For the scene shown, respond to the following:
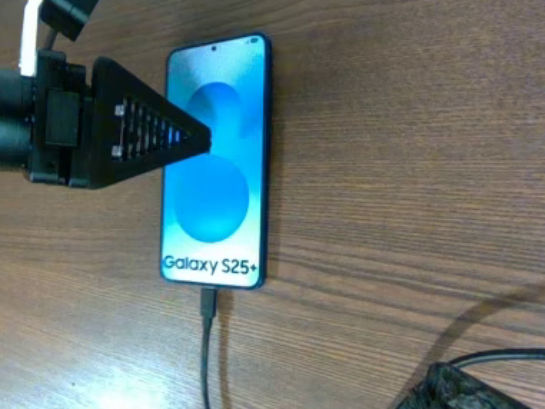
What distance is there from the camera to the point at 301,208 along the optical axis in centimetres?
28.0

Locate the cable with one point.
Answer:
(206, 358)

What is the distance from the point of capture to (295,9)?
29.2cm

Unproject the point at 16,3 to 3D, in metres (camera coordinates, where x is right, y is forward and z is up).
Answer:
(-0.266, 0.450, 0.211)

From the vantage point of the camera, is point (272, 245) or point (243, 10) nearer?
point (272, 245)

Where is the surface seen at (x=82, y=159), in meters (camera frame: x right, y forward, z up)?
(-0.094, 0.219, 0.022)

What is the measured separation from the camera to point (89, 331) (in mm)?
359

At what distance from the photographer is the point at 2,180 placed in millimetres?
438

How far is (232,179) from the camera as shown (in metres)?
0.294

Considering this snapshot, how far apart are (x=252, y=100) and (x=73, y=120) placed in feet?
0.375

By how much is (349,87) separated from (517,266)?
123 millimetres

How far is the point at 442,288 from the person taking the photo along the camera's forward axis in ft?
0.791

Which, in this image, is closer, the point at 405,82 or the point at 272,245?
the point at 405,82

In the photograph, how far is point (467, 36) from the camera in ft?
0.805

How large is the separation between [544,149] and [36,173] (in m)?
0.234

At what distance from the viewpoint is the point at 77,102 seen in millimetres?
216

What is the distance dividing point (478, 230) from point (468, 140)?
4.4cm

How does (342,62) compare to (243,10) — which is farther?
(243,10)
